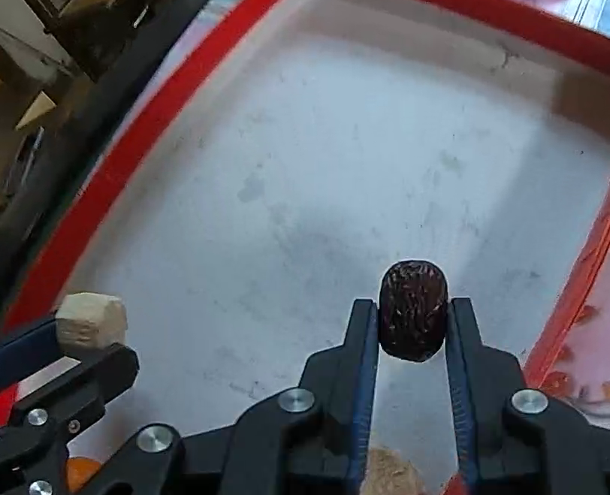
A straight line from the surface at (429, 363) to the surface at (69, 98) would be 191.3 cm long.
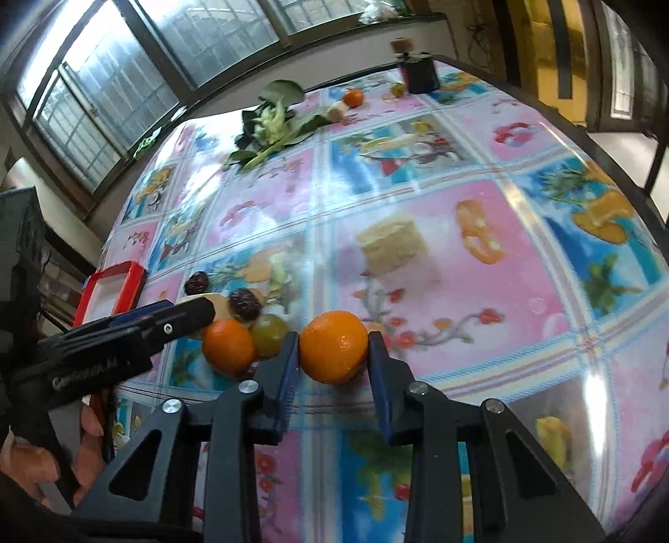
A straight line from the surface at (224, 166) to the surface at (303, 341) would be 38.8 cm long.
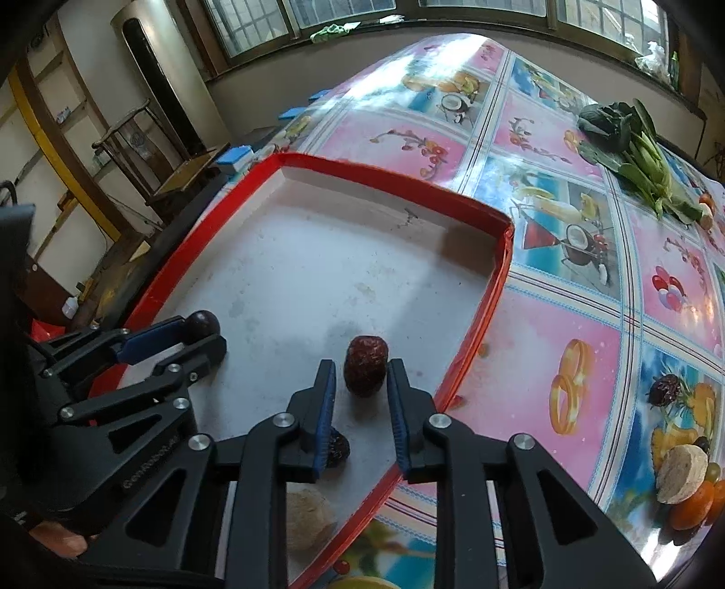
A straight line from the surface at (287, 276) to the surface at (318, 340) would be 5.4 cm long.
